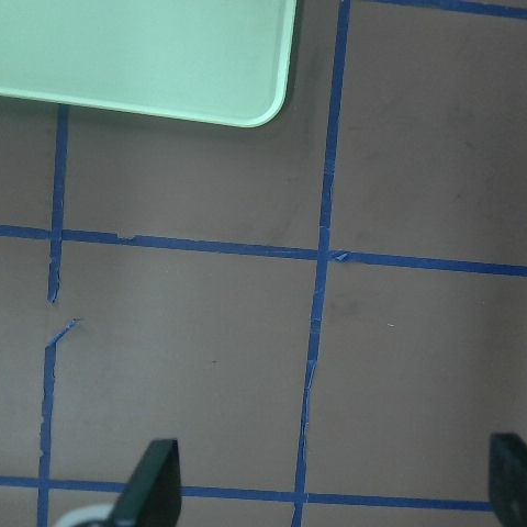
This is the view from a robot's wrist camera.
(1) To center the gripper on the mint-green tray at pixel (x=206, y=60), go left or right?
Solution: Left
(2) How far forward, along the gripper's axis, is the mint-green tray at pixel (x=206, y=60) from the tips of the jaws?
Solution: About 0.314 m
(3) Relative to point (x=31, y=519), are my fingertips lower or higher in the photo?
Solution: Higher
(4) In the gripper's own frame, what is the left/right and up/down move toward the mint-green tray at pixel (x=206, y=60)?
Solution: 0.091 m left, 0.208 m up
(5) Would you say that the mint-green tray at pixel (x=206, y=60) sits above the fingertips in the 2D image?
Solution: Yes
